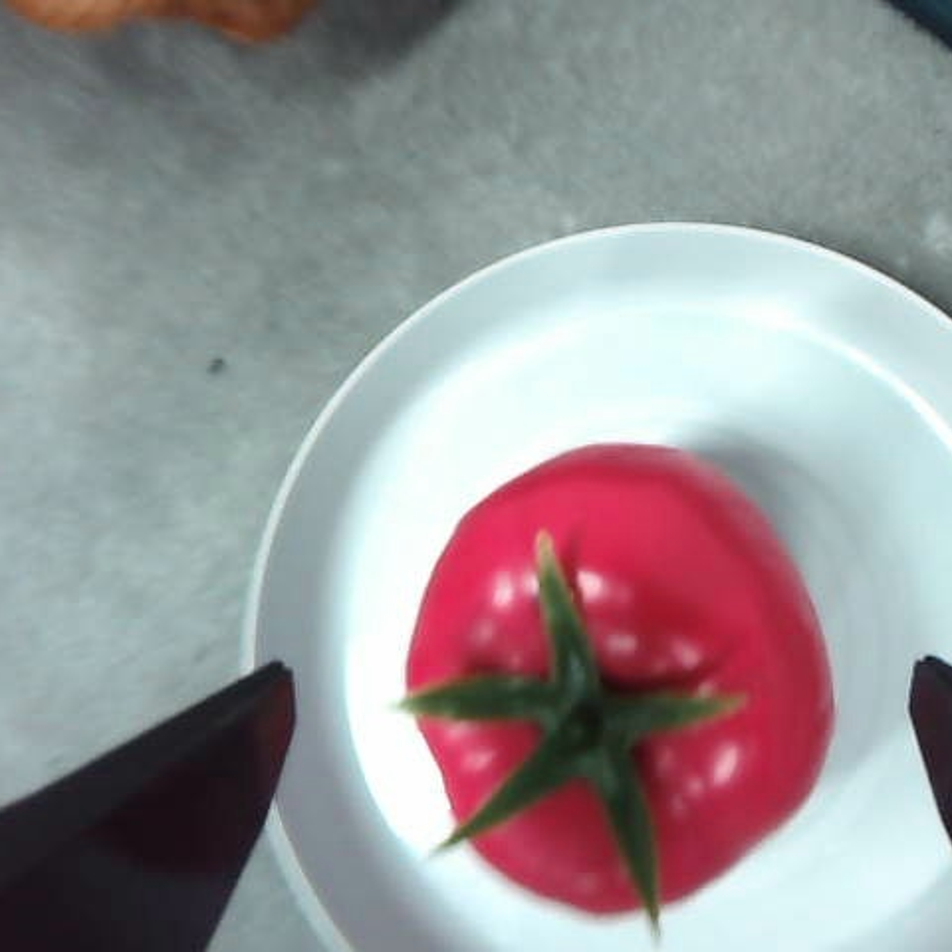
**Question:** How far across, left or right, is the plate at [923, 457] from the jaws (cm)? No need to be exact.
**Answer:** right 7 centimeters

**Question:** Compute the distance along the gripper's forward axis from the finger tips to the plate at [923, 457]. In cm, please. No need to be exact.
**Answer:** 8 centimeters

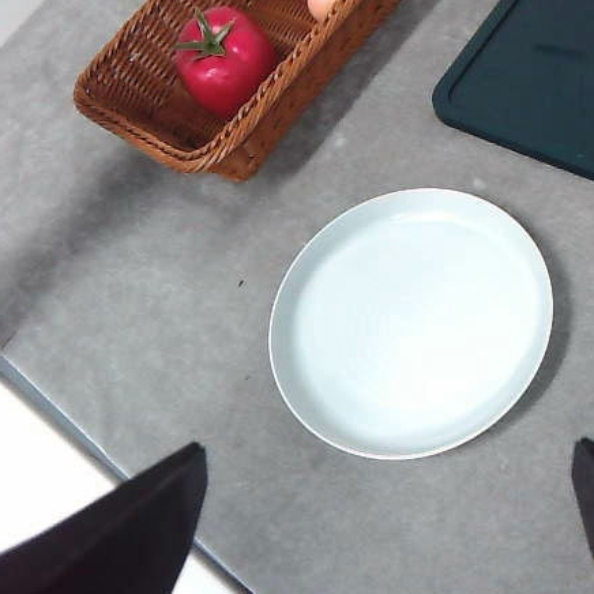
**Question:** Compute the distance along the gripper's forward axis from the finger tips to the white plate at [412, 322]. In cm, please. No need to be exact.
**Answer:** 27 centimeters

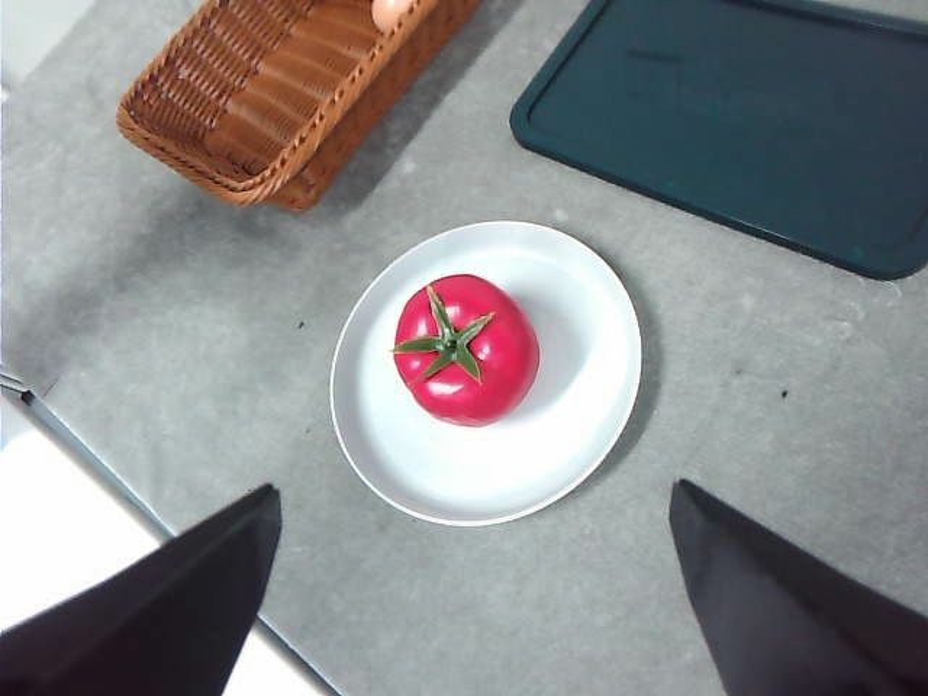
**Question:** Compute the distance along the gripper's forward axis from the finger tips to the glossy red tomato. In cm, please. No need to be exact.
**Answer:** 20 centimeters

